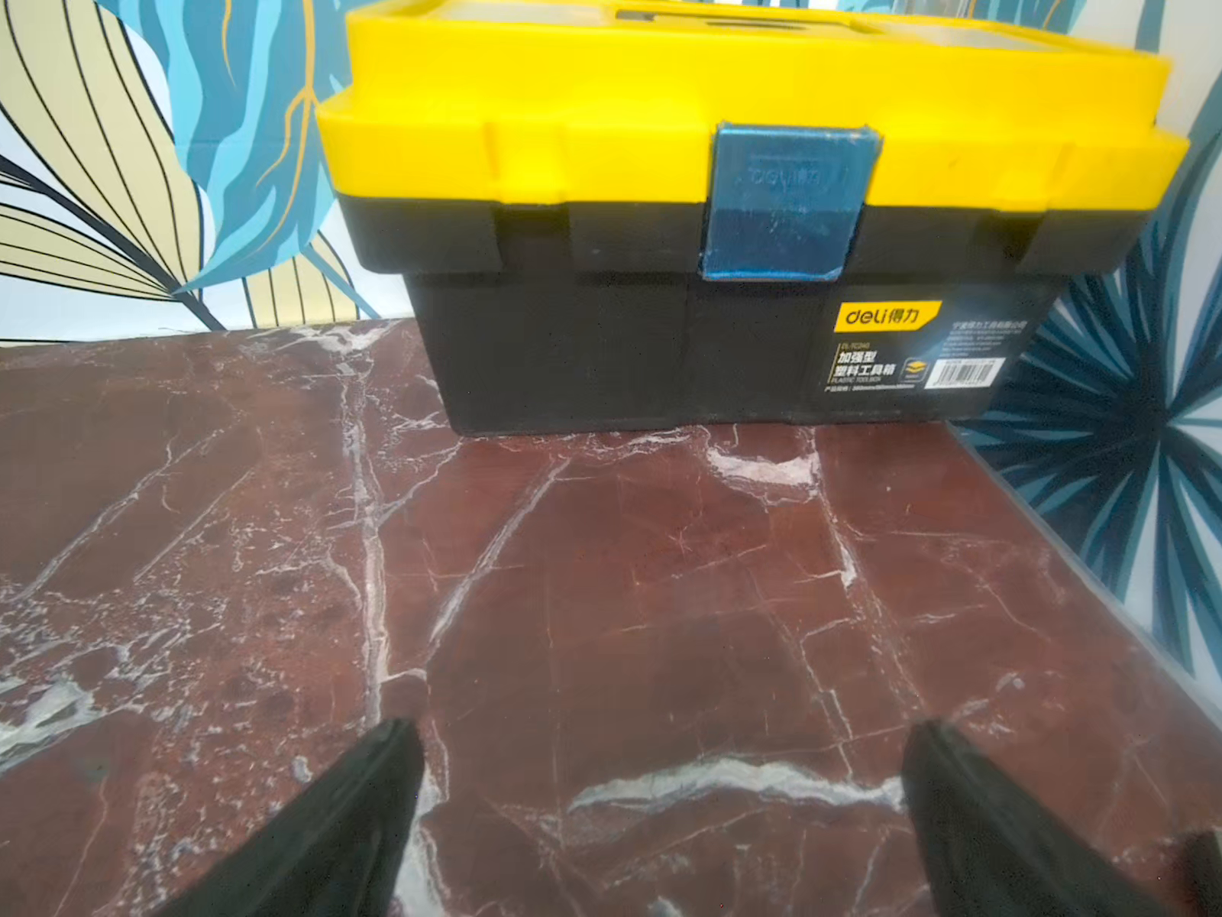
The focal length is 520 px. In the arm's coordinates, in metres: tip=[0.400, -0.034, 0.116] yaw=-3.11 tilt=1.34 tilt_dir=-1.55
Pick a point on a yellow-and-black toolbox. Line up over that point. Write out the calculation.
Yellow-and-black toolbox: at (730, 200)
Spot straight below the gripper: (648, 894)
Gap right in the image ~ 0.026 m
Gap up in the image ~ 0.179 m
Image right, in the arm's axes = (cos(yaw), sin(yaw)) = (cos(-3.11), sin(-3.11)) = (-1.000, -0.032)
Image up, in the arm's axes = (-sin(yaw), cos(yaw)) = (0.032, -1.000)
Move = gap right * image right + gap up * image up = 0.026 * (-1.000, -0.032) + 0.179 * (0.032, -1.000) = (-0.020, -0.180) m
Target = tip + move = (0.400, -0.034) + (-0.020, -0.180) = (0.380, -0.214) m
Distance to move = sqrt((-0.020)**2 + (-0.180)**2) = 0.181 m
Lined up already (within 0.02 m)? 0.181 >= 0.02, so no
